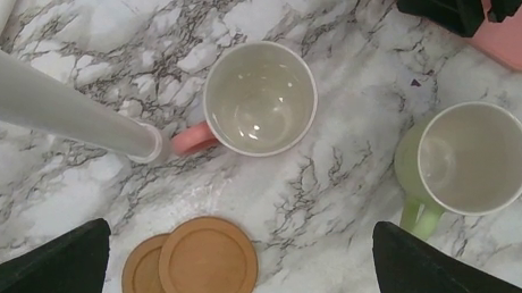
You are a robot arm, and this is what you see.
<question>Would a gripper moving from the green mug @ (464, 161) to the pink mug @ (260, 90) need to go rightward in the frame? Format: JSON</question>
<answer>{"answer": "no"}</answer>
<question>To decrease the gap between the pink mug @ (260, 90) and the green mug @ (464, 161) by moving only the pink mug @ (260, 90), do I sweep it right or left in the image? Format: JSON</question>
<answer>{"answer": "right"}</answer>
<question>If the photo were flipped upside down, which of the pink mug @ (260, 90) or the green mug @ (464, 161) would end up nearer the top edge? Format: JSON</question>
<answer>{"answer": "the green mug"}</answer>
